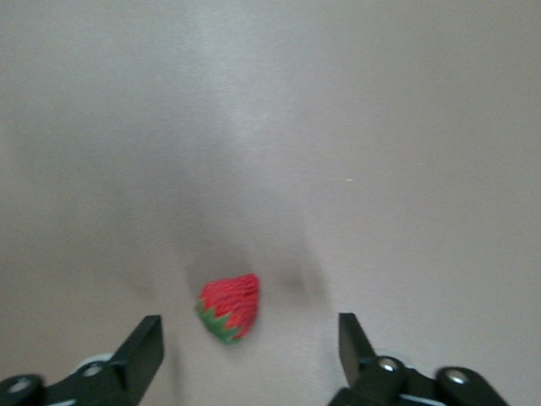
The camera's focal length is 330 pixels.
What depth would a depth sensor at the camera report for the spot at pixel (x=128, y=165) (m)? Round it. 0.19
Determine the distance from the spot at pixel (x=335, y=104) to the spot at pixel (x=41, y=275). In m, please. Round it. 0.19
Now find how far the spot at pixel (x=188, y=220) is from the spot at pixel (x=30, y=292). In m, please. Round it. 0.09
